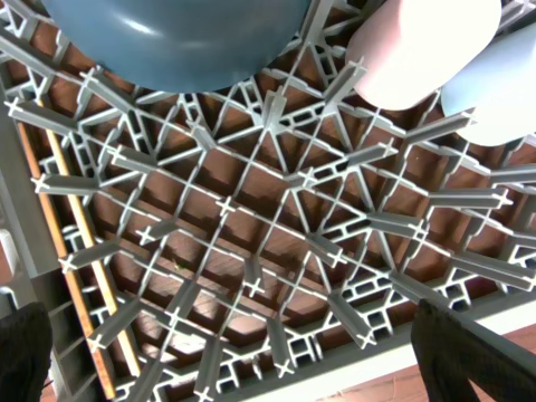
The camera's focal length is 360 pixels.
From the viewpoint of this photo, the dark blue bowl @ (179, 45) is 22.2 cm away.
Compared with the jaws, the dark blue bowl is off to the left.
